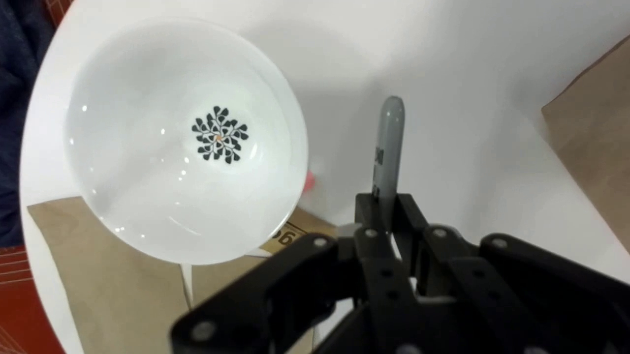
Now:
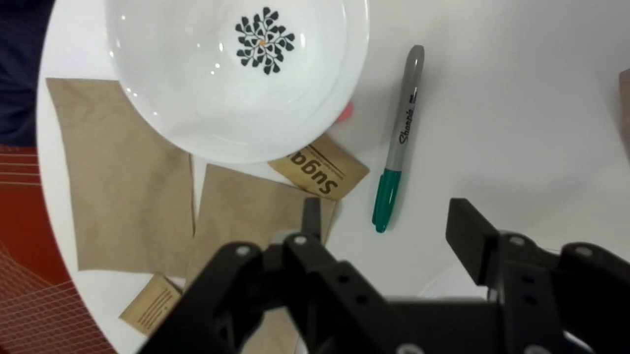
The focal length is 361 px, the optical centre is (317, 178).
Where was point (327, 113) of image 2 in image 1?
[286, 202]
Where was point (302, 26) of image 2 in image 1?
[250, 116]
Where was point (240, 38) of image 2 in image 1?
[198, 137]
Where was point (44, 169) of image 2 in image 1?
[40, 285]
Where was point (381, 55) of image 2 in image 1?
[329, 127]
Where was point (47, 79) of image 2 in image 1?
[27, 207]
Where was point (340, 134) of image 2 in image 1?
[308, 203]
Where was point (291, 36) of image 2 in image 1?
[244, 127]
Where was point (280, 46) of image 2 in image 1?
[236, 137]
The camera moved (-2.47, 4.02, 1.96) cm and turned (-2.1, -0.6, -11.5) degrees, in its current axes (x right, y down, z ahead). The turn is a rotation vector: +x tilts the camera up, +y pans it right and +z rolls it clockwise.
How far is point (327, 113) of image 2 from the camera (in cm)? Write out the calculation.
In image 1: (286, 202)
Lens distortion: small
Without the rotation = (286, 202) rotated by (2.1, 0.6, 11.5) degrees = (287, 183)
Disparity in y = 183 - 113 = 70 px
Pixels from centre = 183 - 178 = 5 px
Depth = (focal length · move down - pixels from centre · move ahead) / disparity = (361 · 4.02 - 5 · 1.96) / 70 = (1451.22 - 9.8) / 70 = 1441.42 / 70 = 20.6 cm
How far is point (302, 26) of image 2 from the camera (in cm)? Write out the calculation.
In image 1: (250, 116)
Lens distortion: small
Without the rotation = (250, 116) rotated by (2.1, 0.6, 11.5) degrees = (268, 91)
Disparity in y = 91 - 26 = 65 px
Pixels from centre = 91 - 178 = -87 px
Depth = (focal length · move down - pixels from centre · move ahead) / disparity = (361 · 4.02 - (-87) · 1.96) / 65 = (1451.22 - (-170.52)) / 65 = 1621.74 / 65 = 24.9 cm
